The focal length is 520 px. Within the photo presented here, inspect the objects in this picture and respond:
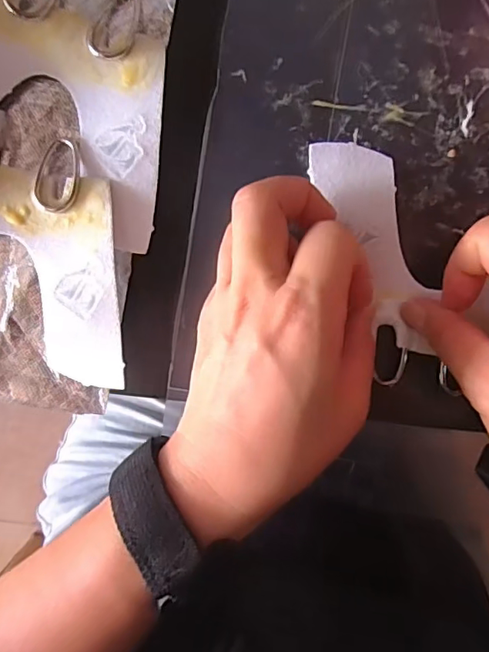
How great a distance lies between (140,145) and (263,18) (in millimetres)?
78

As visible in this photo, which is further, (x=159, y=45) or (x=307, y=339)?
(x=159, y=45)

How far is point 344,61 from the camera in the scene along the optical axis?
231 millimetres

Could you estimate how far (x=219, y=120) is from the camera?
23.1cm

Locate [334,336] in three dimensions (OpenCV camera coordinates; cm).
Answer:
(3.2, 0.4, 18.8)

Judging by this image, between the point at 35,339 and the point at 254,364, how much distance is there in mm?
117

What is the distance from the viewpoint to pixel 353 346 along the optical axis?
0.212 metres

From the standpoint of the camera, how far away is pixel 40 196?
23.1cm

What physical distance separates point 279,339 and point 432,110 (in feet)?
0.443

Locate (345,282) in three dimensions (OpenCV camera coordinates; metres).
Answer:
(0.037, -0.016, 0.193)

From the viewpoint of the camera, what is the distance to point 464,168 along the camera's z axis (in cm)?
23.8

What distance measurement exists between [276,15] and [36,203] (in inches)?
5.36

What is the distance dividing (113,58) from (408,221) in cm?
15.1

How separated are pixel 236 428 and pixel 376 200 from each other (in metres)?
0.122

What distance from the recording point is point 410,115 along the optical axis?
234mm

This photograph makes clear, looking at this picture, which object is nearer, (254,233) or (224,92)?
(254,233)

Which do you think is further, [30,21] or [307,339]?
[30,21]

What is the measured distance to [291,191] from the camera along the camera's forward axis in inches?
8.10

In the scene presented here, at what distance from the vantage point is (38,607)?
190 millimetres

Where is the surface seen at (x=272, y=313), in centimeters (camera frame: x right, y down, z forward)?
(1.0, -0.5, 18.7)

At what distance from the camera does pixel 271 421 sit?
0.592 ft
